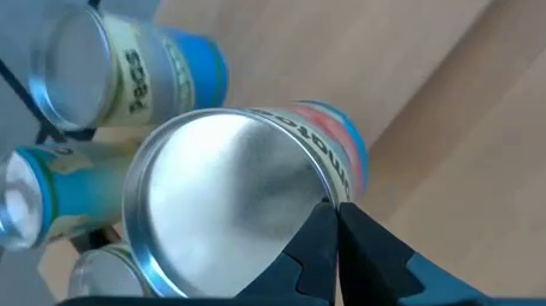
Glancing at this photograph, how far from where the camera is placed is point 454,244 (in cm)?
25.4

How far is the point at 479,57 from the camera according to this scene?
0.774ft

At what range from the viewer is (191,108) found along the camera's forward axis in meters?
0.262

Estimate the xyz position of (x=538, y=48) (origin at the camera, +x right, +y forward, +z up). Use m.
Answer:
(0.158, 0.220, 0.063)

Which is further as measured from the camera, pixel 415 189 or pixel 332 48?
pixel 415 189

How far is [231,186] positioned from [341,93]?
0.424ft

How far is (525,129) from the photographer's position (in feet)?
0.745

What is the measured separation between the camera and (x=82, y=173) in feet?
0.861

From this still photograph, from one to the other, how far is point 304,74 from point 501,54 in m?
0.123

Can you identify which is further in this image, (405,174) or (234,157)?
(405,174)

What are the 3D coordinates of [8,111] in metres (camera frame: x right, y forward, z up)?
(-1.437, 2.177, 0.227)

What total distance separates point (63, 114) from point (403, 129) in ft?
0.700

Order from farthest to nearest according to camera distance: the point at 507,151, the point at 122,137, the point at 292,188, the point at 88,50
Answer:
1. the point at 122,137
2. the point at 507,151
3. the point at 88,50
4. the point at 292,188

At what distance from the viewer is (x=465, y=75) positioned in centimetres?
24.1

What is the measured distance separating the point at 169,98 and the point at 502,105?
206 millimetres

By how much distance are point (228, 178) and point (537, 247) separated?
20.9cm

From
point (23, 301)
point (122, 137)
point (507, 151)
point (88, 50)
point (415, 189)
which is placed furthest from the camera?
point (23, 301)

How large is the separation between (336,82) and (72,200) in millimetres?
185

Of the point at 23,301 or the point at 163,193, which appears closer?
the point at 163,193

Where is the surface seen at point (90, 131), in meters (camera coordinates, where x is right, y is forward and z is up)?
(-0.179, 0.389, 0.021)

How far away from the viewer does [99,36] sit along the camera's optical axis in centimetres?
20.5

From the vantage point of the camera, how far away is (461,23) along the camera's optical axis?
20.1 centimetres

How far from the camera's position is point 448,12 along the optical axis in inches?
8.04
